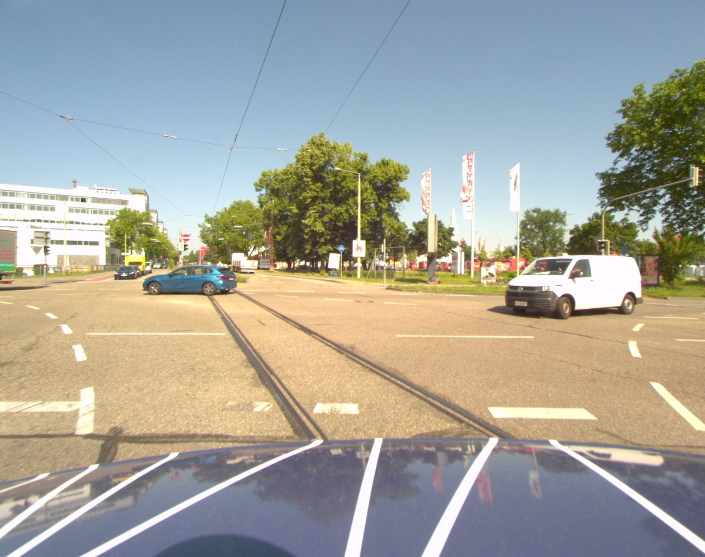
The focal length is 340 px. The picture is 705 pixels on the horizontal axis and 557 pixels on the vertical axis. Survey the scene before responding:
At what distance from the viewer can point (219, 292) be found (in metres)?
16.9

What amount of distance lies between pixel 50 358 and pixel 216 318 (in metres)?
4.41

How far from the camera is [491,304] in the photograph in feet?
49.8

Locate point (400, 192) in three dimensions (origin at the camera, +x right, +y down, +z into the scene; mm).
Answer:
(7319, -12692, 49656)

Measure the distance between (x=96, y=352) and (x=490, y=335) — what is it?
849 cm

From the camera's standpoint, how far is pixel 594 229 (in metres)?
31.6

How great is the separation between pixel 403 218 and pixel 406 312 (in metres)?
42.5

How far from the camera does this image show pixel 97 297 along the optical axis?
1706 cm

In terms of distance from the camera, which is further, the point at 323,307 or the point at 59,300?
the point at 59,300

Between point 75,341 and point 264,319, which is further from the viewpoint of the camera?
point 264,319

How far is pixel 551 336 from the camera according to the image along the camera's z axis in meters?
8.28

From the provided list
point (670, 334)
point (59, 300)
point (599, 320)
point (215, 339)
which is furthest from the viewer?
point (59, 300)

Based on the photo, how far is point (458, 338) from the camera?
320 inches

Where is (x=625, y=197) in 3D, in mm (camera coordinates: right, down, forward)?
(16528, -4883, 19163)

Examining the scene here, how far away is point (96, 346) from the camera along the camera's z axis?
7363mm

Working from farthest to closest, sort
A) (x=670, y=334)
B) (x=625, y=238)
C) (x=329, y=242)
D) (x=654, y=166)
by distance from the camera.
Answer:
(x=329, y=242)
(x=625, y=238)
(x=654, y=166)
(x=670, y=334)

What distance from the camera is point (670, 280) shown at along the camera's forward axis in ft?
82.3

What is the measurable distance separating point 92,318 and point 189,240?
17957 millimetres

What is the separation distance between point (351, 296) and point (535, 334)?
10423mm

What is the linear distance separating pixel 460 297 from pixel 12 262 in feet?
87.9

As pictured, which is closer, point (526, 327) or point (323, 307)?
point (526, 327)

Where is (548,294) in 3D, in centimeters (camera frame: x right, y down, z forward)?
(595, 47, 985)

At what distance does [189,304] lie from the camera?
14.5 m
